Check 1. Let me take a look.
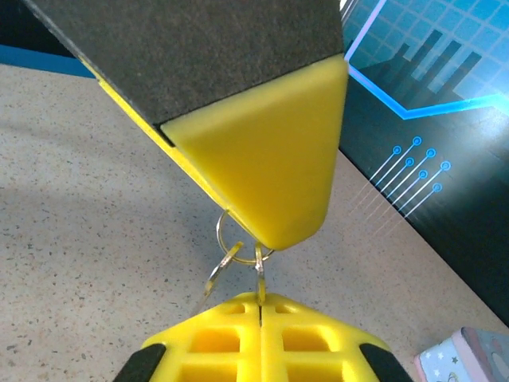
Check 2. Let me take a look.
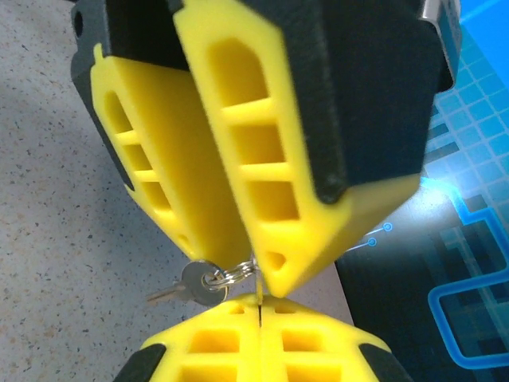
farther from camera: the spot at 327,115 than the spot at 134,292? nope
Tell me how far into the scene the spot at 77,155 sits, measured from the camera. around 11.1 in
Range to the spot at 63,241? around 9.5 in
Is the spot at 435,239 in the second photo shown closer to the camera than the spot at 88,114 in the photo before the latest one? nope
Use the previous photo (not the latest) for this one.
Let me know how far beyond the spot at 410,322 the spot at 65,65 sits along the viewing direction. around 4.2 in
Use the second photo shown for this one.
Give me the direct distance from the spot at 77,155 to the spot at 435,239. around 22.9 in
